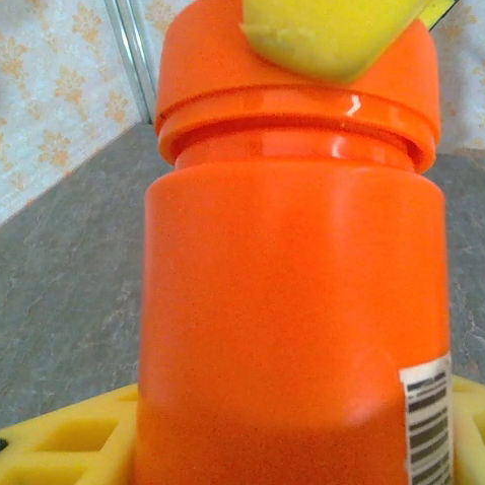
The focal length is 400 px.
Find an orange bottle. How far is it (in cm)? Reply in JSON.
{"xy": [289, 302], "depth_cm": 4.9}
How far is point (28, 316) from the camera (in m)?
0.373
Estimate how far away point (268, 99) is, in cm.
5.2
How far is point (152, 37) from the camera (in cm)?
63.9
